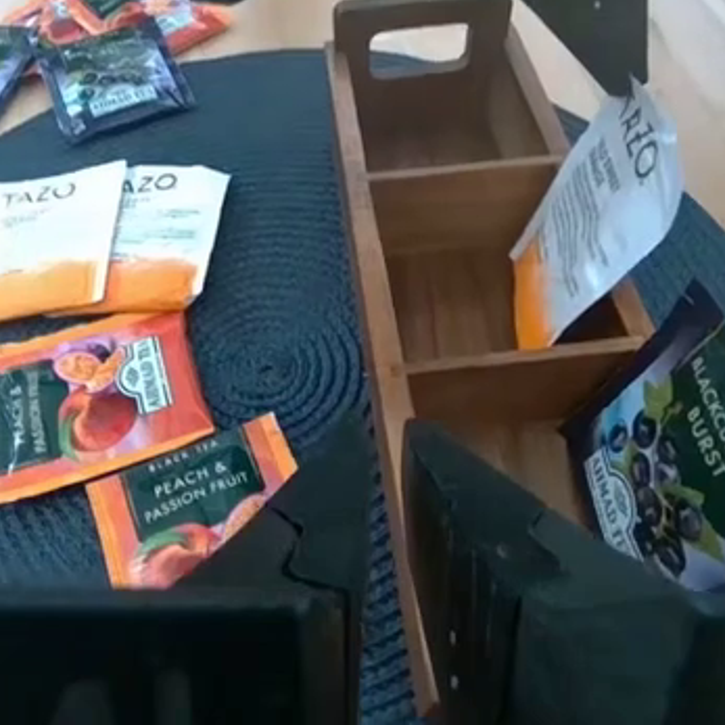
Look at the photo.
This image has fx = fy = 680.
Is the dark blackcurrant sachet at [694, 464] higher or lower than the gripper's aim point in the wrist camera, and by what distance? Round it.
down by 2 cm
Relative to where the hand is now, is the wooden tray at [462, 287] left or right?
right
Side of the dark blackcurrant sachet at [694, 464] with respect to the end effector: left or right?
right
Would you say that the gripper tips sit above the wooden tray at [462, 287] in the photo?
no
